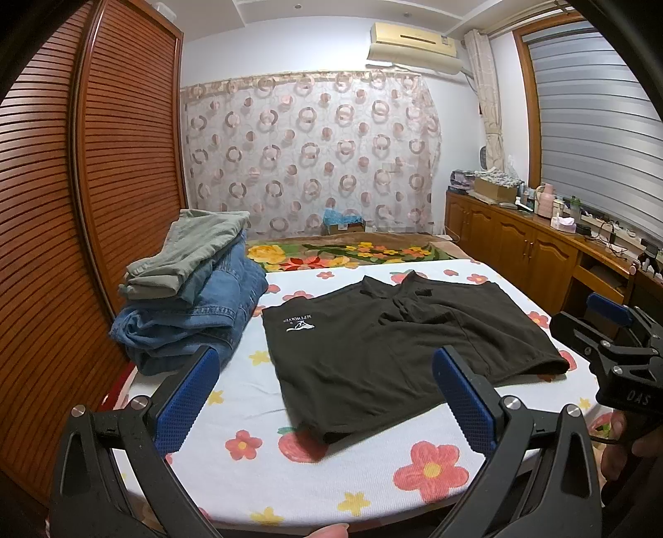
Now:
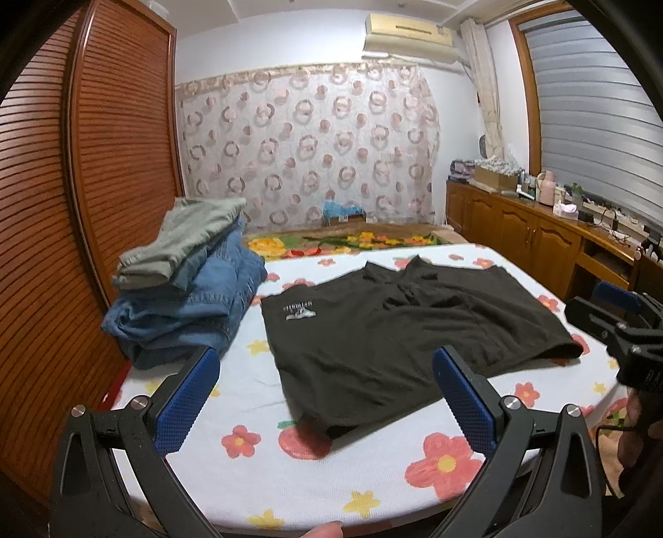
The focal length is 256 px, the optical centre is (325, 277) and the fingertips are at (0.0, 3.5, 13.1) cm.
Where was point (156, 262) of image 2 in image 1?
[164, 275]
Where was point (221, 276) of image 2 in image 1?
[226, 290]
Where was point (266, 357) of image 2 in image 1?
[267, 367]
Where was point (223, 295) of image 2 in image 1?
[227, 308]
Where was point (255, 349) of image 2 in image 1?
[257, 360]
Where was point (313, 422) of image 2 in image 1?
[311, 429]
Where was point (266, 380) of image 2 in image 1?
[267, 389]
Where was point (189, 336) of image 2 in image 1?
[194, 346]
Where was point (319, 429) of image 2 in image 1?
[317, 435]
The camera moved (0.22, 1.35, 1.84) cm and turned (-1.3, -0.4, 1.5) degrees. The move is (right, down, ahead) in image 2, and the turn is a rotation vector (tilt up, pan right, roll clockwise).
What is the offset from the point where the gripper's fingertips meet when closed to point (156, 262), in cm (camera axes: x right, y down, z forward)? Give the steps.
Same point in image 1: (164, 275)
Lens distortion: too large to triangulate
Depth by eye ≈ 23.6 cm
Right of the camera ≈ -18.6 cm
Down from the camera ≈ -1.7 cm
Offset = (right, down, depth) − fingertips = (-18.6, -1.7, 23.6) − (0.0, 3.5, 13.1) = (-18.6, -5.2, 10.5) cm
Is that point where the fingertips would close? no
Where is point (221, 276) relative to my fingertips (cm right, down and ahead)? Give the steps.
Same point in image 1: (226, 290)
Lens distortion: too large to triangulate
Depth by eye ≈ 29.8 cm
Right of the camera ≈ -12.8 cm
Down from the camera ≈ -0.2 cm
Offset = (right, down, depth) − fingertips = (-12.8, -0.2, 29.8) − (0.0, 3.5, 13.1) = (-12.8, -3.7, 16.7) cm
Is that point where the fingertips would close? no
